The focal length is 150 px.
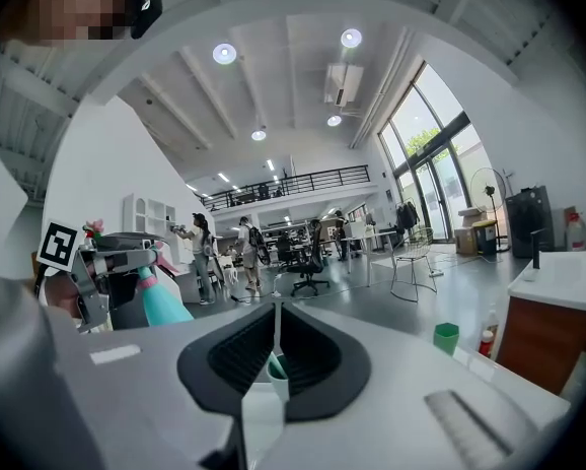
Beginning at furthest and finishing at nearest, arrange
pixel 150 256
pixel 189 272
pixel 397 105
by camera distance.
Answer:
pixel 397 105
pixel 189 272
pixel 150 256

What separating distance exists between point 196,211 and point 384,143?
622.3 centimetres

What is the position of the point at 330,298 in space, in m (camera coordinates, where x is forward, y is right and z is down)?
(1.943, 0.496, 0.845)

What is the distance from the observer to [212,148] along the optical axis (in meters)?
5.698

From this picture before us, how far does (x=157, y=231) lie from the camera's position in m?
1.919

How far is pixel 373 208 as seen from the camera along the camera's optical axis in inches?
226.68

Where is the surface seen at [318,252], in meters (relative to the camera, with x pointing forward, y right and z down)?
(2.373, 0.403, 0.268)

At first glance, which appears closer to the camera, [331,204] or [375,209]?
[375,209]

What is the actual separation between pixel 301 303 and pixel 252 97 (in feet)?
18.970

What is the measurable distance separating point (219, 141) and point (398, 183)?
720.1cm

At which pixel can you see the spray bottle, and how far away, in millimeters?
[155,301], 172 millimeters

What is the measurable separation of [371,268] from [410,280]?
1.122 m

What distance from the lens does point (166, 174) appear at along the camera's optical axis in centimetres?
234.2

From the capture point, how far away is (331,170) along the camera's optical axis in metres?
5.618

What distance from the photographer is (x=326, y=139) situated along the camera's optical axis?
5.682 meters

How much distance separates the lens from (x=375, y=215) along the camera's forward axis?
206.49 inches

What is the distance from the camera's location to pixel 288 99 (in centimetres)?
423.0

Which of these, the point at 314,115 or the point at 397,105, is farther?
the point at 314,115
